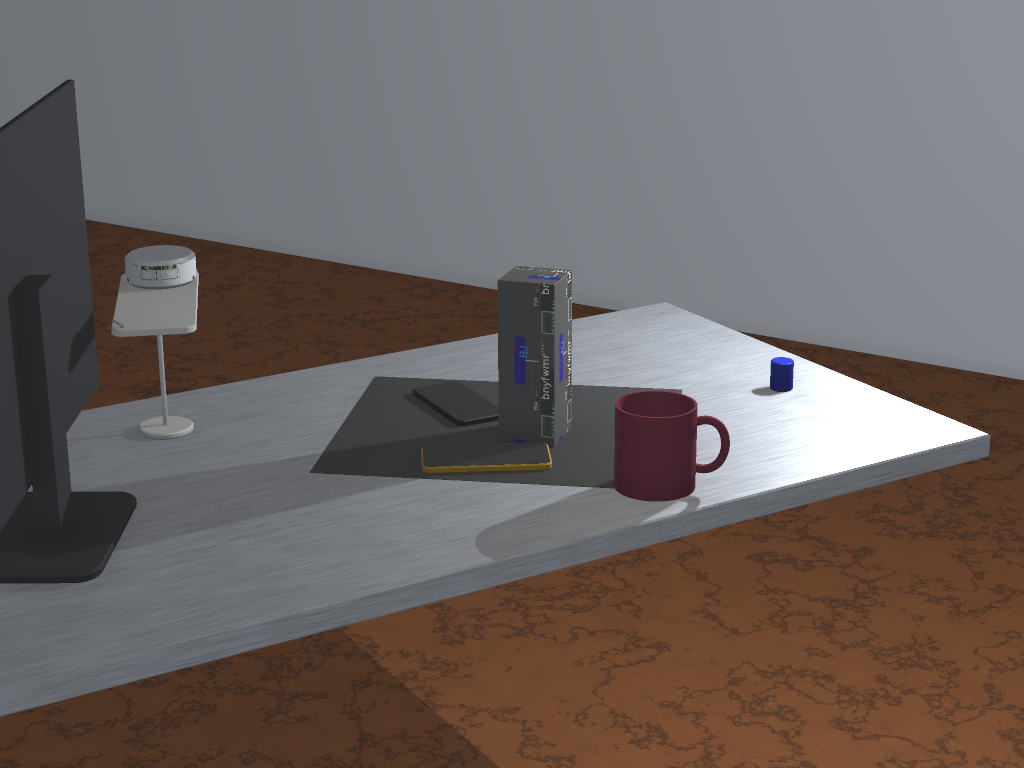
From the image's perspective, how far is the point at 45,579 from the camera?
72.03 inches

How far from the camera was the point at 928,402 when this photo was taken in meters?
4.558

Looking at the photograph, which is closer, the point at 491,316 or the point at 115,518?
the point at 115,518

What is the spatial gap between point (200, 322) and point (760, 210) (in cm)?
160.5

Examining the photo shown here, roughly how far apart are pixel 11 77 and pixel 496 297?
6.896 feet

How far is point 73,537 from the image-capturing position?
75.39 inches

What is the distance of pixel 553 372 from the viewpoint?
2.150 meters

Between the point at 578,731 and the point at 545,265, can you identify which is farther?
the point at 545,265

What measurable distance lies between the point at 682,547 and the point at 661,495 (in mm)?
1741

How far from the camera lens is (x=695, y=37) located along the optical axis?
16.225 ft

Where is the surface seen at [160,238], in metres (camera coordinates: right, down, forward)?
(-1.172, -0.485, 6.142)

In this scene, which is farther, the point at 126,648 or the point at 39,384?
the point at 39,384

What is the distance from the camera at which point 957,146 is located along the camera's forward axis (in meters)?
4.637

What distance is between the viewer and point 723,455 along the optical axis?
203.8 cm

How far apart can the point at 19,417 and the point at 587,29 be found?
349.8cm

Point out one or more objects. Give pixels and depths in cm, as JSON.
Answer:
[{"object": "phone", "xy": [485, 457], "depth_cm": 212.9}]

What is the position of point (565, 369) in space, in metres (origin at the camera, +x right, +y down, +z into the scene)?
(0.064, -0.017, 2.192)

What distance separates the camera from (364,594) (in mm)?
1806
